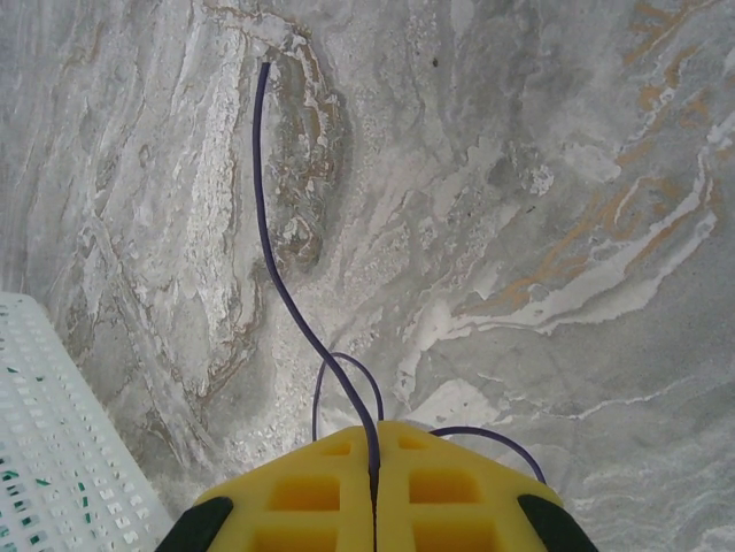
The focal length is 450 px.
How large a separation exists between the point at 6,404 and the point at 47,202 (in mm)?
169

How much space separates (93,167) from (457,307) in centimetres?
28.6

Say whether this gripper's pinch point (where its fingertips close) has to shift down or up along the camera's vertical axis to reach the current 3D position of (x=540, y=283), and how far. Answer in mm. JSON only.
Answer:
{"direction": "up", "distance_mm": 33}

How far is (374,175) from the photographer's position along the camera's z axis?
0.177 meters

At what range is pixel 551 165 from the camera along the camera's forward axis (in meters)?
0.139

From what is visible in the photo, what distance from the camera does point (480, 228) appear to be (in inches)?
6.09

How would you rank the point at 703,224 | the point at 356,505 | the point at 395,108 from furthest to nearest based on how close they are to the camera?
the point at 395,108
the point at 703,224
the point at 356,505

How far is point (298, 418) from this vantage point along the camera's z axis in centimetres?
21.8

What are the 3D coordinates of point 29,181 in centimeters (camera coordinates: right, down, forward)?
(-29.3, -8.2, 38.3)

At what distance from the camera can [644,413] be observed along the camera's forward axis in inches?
5.17

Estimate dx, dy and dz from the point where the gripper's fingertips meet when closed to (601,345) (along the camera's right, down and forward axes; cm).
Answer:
(7.0, -1.4, 4.3)

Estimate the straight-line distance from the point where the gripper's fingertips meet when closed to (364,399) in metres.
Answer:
0.101

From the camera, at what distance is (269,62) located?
20.3 centimetres

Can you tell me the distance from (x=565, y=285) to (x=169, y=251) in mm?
222

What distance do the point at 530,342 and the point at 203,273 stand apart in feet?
0.588

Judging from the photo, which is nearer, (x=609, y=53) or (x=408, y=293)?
(x=609, y=53)

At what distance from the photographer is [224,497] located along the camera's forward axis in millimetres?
64

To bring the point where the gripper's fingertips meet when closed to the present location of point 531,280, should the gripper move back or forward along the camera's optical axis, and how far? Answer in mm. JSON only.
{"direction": "forward", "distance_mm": 53}

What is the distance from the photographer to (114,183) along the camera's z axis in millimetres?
298

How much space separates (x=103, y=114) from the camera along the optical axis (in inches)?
11.68

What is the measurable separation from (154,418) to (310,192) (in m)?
0.206

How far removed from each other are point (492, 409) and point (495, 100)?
10.6 cm

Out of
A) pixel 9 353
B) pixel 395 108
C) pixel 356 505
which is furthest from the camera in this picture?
pixel 9 353

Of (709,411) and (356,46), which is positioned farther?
(356,46)

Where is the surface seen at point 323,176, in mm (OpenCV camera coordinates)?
(-20, -43, 192)

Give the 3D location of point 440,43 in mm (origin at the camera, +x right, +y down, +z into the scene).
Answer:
(25, -81, 156)

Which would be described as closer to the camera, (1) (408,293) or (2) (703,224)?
(2) (703,224)
